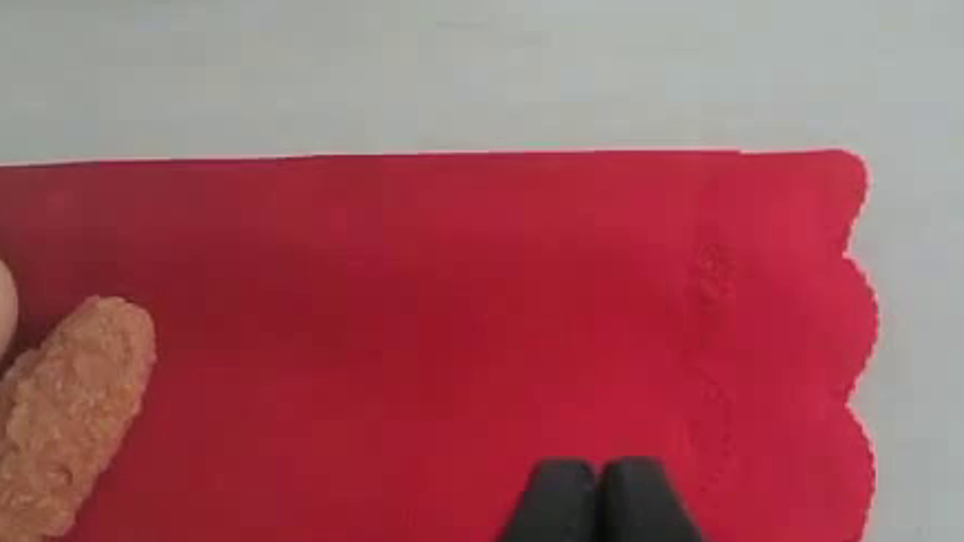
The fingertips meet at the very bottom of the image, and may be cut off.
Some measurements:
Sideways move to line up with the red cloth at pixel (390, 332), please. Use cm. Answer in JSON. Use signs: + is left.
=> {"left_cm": 4.9}
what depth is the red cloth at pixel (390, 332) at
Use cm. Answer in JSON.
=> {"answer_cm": 27.9}
